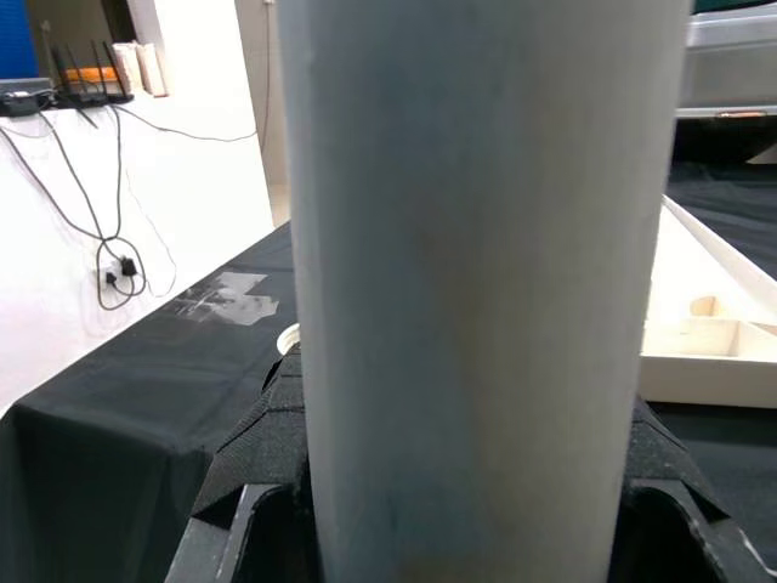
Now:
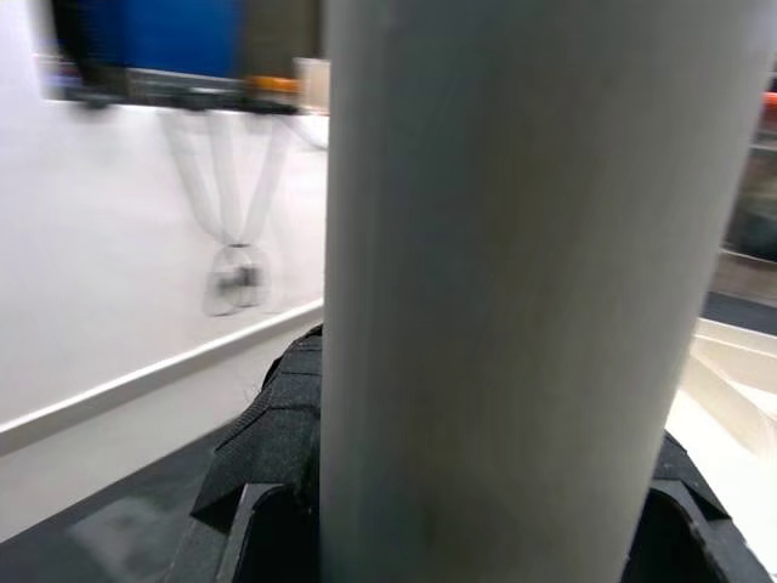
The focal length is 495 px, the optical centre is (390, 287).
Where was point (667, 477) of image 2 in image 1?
on the gripper
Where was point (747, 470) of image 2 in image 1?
hidden
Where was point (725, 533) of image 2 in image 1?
on the gripper
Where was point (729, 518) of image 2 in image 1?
on the gripper
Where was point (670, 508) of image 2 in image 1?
on the gripper
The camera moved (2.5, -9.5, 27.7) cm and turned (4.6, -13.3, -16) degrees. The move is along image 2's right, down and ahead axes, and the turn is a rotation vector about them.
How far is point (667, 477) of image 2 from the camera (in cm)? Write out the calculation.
Match in image 1: it moves with the camera, so can't triangulate
Depth by eye: about 6.8 cm
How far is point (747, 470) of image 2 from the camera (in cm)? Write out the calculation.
Match in image 1: hidden, so can't triangulate
Depth by eye: about 29.0 cm
